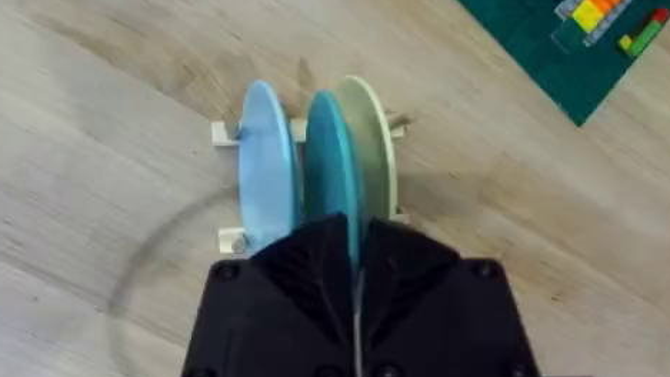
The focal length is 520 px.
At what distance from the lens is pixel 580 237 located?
1.293 feet

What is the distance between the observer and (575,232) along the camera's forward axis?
1.289 feet

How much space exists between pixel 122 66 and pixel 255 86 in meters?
0.111

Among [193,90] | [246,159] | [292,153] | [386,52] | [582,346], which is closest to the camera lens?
[292,153]

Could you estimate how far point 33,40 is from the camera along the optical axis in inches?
12.79

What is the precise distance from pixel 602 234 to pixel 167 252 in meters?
0.319

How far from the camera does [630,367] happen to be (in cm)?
40.3

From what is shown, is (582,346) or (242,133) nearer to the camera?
(242,133)

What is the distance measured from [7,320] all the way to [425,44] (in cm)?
32.3

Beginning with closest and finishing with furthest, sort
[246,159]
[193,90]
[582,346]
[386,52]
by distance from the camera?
[246,159], [193,90], [386,52], [582,346]

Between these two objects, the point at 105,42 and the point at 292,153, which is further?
the point at 105,42

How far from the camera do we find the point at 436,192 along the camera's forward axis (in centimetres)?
37.2

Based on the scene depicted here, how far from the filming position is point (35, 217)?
32.5cm

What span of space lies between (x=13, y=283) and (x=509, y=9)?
0.378m

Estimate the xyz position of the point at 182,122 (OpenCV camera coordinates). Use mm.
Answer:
(-98, -43, 341)

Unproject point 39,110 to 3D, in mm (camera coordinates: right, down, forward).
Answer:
(-181, -48, 325)

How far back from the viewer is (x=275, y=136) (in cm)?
25.7

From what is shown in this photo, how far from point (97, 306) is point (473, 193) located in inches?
10.35

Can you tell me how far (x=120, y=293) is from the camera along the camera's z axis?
334 millimetres

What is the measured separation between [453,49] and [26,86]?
11.04 inches

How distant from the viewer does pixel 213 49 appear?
344 mm

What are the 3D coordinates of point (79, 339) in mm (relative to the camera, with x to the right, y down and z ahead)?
(-159, 94, 330)

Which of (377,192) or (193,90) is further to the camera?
(193,90)
